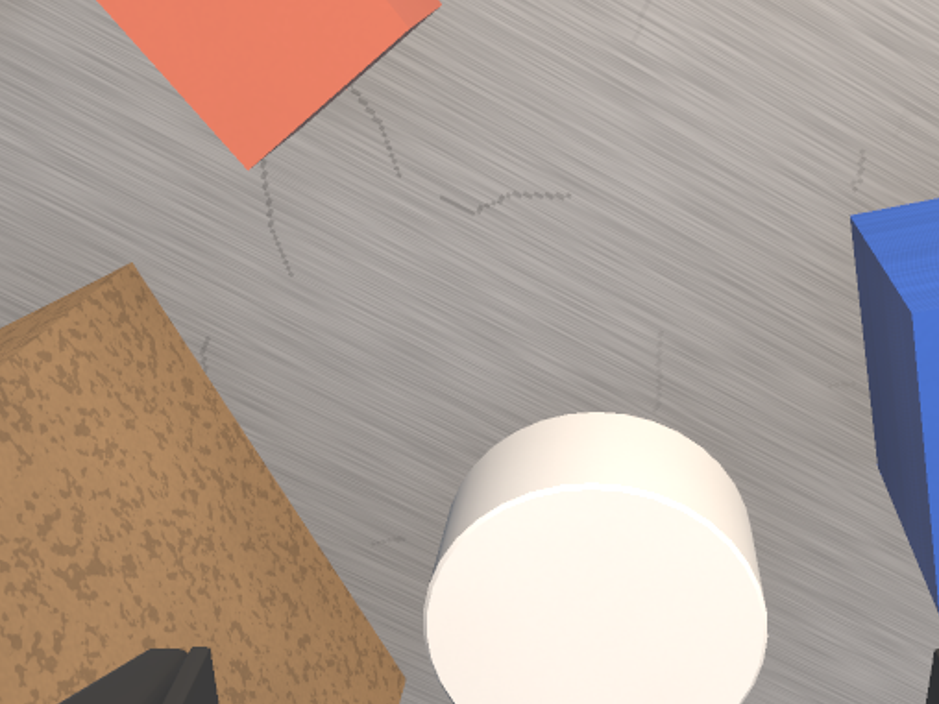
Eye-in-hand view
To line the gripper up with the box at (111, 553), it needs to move 0.058 m to the left.
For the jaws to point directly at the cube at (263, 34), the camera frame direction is up.
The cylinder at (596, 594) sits 0.055 m from the gripper's fingertips.
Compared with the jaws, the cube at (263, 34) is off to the left.
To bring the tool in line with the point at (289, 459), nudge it left.
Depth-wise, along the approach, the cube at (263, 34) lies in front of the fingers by 0.049 m.
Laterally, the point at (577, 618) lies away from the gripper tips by 0.001 m to the right.
